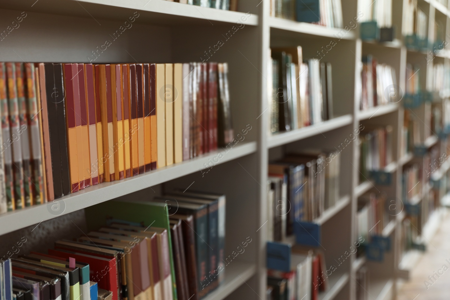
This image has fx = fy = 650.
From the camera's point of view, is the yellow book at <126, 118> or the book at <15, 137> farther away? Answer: yellow book
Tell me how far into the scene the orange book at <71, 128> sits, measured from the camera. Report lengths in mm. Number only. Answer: 1038
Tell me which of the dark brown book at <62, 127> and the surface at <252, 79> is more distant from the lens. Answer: surface at <252, 79>
